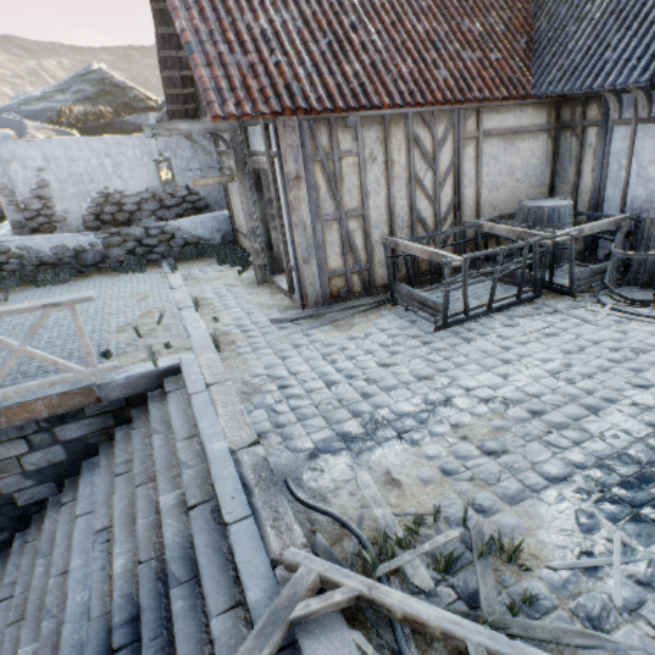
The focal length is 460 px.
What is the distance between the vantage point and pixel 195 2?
697 centimetres

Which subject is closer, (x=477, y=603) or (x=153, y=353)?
(x=477, y=603)

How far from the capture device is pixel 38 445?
631 cm

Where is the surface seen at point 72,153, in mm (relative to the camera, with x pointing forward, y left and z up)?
(11525, 5810, 4021)

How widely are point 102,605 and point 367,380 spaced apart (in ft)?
10.7

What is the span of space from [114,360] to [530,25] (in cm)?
940

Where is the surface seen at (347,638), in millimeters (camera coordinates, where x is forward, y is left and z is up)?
(2605, -125, -1786)

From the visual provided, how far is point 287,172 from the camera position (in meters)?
6.85

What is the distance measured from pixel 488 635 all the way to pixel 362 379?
10.8 feet

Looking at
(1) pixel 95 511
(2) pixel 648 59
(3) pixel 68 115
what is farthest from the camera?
(3) pixel 68 115

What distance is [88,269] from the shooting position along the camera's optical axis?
473 inches

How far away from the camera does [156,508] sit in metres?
4.71

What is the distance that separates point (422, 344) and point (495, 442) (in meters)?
2.20

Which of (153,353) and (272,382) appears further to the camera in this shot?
(153,353)

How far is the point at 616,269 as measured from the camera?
720 cm

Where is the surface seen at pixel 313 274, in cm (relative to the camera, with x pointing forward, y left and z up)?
(740, 19, 84)

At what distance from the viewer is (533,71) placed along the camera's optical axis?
7830 mm

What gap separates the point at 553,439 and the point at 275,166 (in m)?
5.62

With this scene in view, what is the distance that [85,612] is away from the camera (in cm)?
438

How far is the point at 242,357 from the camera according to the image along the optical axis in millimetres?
6405

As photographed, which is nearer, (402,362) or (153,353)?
(402,362)

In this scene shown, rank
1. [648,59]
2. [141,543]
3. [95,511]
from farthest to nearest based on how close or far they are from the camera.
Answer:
1. [648,59]
2. [95,511]
3. [141,543]

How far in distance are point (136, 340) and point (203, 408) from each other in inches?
109
